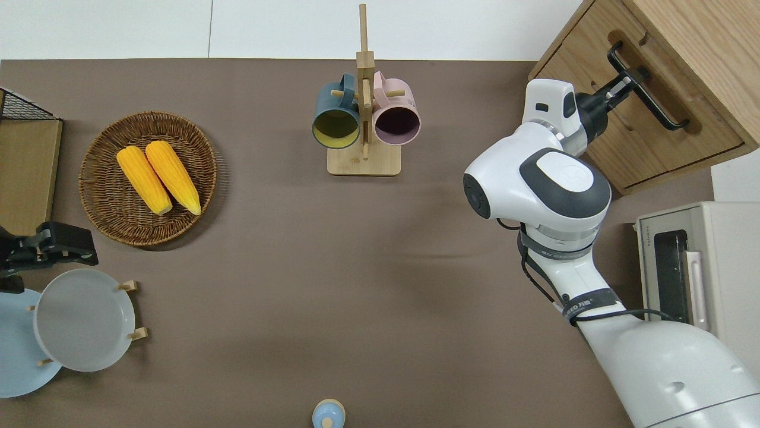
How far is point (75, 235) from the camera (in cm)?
45.9
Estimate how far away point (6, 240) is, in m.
0.406
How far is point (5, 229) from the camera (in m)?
0.411
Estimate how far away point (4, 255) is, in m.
0.402
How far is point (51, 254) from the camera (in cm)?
45.9
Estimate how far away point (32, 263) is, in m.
0.442
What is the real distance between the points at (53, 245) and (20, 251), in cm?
2.9
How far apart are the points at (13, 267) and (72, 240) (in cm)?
5.6
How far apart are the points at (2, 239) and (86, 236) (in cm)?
8.2
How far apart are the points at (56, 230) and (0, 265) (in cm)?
5.5
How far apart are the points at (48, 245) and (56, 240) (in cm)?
0.8
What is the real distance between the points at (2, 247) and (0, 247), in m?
0.001
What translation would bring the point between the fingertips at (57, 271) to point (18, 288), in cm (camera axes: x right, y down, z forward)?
-3.7, 1.9, -1.4
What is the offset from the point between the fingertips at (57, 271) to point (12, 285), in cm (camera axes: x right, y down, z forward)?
-3.8, 1.4, -2.0
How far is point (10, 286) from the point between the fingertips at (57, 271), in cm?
4.7
